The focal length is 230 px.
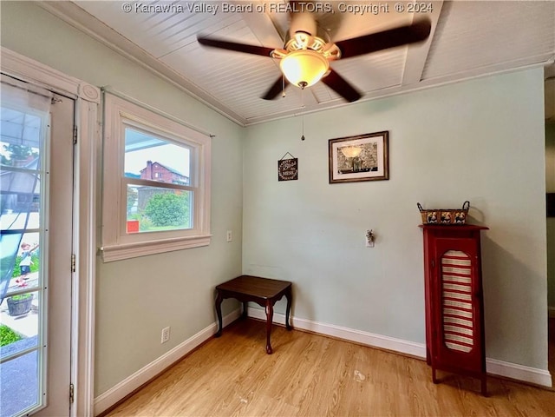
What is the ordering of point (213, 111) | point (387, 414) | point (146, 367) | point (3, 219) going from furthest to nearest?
point (213, 111) → point (146, 367) → point (387, 414) → point (3, 219)

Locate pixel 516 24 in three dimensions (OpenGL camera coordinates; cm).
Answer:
(146, 112, -139)

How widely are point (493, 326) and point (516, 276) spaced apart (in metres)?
0.44

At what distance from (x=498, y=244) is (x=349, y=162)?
1384 mm

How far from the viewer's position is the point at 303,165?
101 inches

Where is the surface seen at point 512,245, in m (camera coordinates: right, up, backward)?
(1.86, -0.29, -1.80)

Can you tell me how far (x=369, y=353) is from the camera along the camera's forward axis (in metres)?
2.13

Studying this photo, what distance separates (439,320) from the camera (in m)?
1.71

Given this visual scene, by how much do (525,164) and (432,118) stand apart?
0.77 metres

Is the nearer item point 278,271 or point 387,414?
point 387,414

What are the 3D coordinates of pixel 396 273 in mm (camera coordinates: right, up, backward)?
(1120, -607, -2139)

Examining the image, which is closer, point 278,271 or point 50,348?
point 50,348

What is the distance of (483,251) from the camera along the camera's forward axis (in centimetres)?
187

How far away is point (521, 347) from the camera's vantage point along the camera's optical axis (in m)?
1.78

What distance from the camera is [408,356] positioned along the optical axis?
2.07 m

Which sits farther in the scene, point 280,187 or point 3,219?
point 280,187

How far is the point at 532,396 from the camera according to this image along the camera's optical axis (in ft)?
5.32

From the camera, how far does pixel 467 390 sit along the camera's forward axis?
168 centimetres

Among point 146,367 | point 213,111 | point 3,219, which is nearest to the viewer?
point 3,219

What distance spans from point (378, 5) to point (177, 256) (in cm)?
226

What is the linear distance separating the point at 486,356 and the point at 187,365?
98.6 inches

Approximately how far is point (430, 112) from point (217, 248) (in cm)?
247

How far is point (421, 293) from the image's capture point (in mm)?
2045
